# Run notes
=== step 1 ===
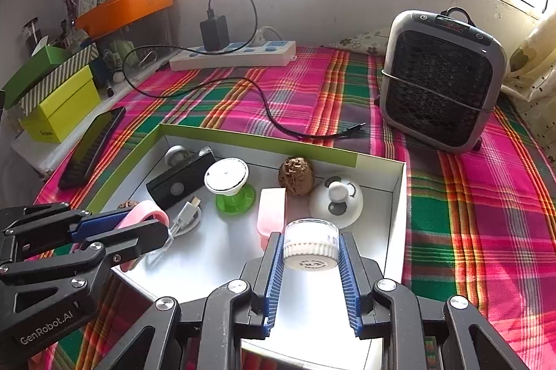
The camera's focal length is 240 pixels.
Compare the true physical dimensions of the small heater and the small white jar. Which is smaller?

small white jar

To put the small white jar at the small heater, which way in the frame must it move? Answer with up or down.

up

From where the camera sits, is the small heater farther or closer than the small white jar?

farther

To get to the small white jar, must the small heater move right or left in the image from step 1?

left

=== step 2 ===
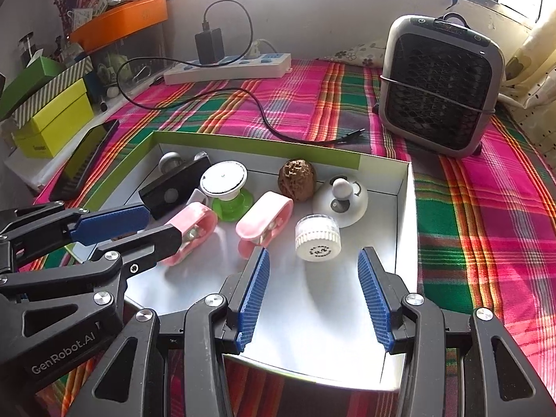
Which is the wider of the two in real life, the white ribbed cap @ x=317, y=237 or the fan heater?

fan heater

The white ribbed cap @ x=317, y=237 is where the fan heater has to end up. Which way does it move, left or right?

left

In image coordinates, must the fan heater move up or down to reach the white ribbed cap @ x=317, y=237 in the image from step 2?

down

